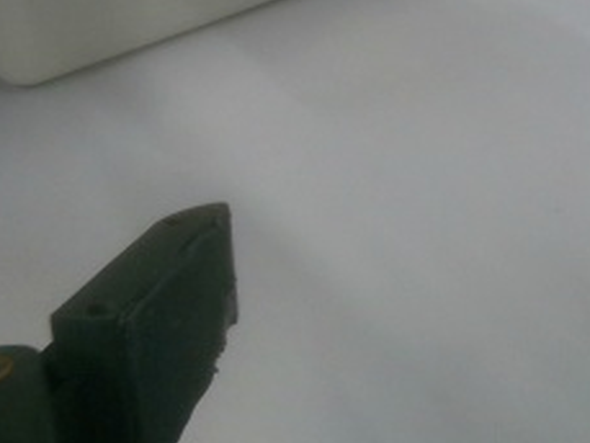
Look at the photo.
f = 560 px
what's the gap in depth from the surface at (346, 204) to the surface at (60, 68)
Use mm.
Answer: 78
The surface at (264, 433) or the surface at (6, 148): which one is farther away from the camera?
Answer: surface at (6, 148)
What's the range from the camera to the surface at (96, 168) (mm)?
Answer: 297
What's the z-distance of the surface at (382, 160) from the camera (mm)?
Answer: 276
Quick one: depth of the surface at (583, 261) (mm)?
Answer: 223
